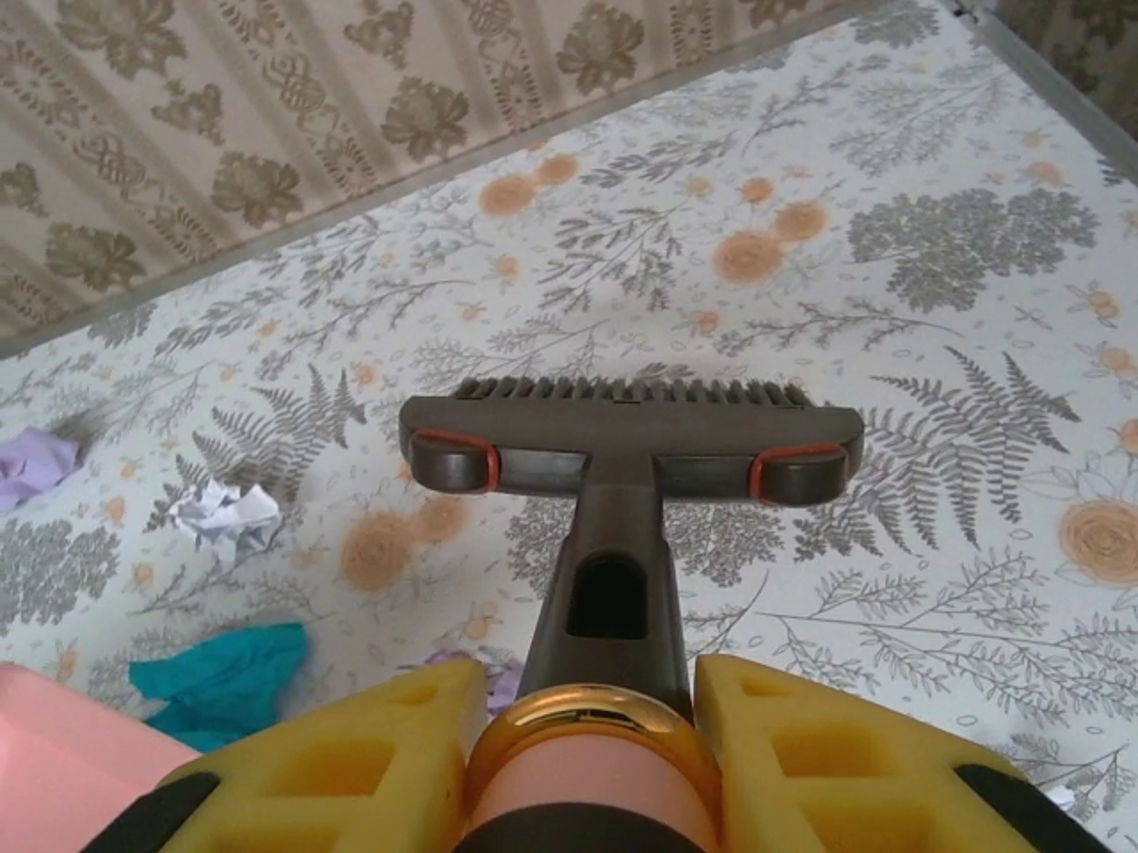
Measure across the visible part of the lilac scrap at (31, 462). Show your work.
Real span ≈ 3.9 cm
Edge pixels: (18, 436), (45, 490)
Span in the image = √((45 − 18)² + (490 − 436)²) = 60 px
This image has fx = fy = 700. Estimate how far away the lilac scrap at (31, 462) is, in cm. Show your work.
Depth = focal length × real span ÷ span in the image = 700 × 3.9 ÷ 60 = 45.5 cm
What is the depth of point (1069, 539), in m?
0.316
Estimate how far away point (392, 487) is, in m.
0.408
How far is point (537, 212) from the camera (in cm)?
48.4
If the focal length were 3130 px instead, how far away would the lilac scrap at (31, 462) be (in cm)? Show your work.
Depth = focal length × real span ÷ span in the image = 3130 × 3.9 ÷ 60 = 203.4 cm
